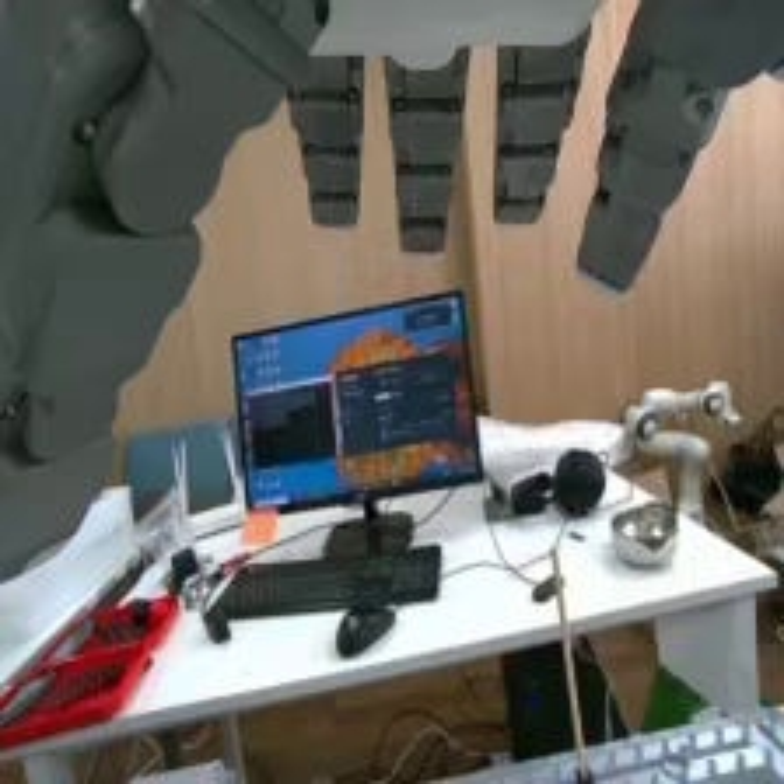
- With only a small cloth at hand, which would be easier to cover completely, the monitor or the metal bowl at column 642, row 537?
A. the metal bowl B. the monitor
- A
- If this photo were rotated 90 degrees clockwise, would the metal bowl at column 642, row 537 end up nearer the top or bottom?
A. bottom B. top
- A
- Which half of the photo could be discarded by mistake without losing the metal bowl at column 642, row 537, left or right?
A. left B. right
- A
